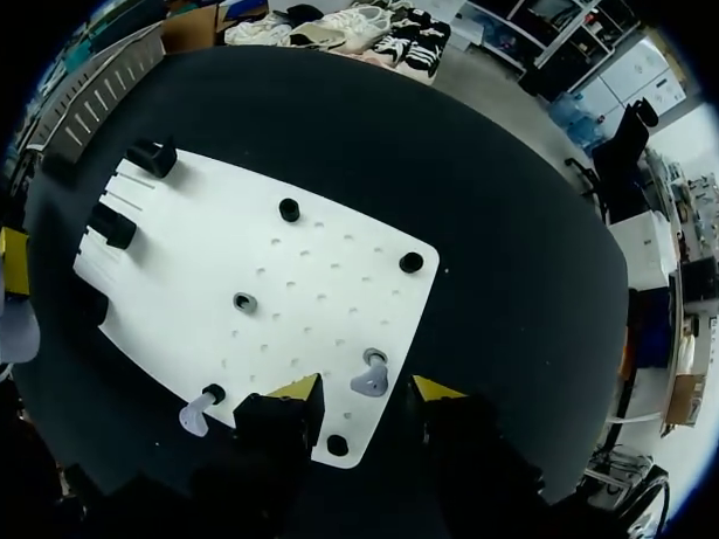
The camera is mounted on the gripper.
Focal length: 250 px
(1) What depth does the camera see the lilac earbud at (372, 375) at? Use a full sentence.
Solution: The distance from the camera to the lilac earbud at (372, 375) is 106 mm.
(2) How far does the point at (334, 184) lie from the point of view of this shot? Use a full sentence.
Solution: The estimated depth of the point at (334, 184) from the camera is 166 mm.
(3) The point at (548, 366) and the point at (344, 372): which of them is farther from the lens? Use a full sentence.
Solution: Between the point at (548, 366) and the point at (344, 372), the greater distance from the camera belongs to the point at (548, 366).
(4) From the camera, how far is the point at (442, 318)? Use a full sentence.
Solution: In this image, the depth of the point at (442, 318) is roughly 159 mm.
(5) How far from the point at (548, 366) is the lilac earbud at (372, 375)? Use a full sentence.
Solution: The Euclidean distance from the lilac earbud at (372, 375) to the point at (548, 366) measures 185 mm.
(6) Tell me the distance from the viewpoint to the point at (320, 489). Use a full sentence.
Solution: In this image, the depth of the point at (320, 489) is roughly 121 mm.
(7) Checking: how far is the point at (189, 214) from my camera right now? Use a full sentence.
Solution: The z-distance from the camera to the point at (189, 214) is 138 mm.
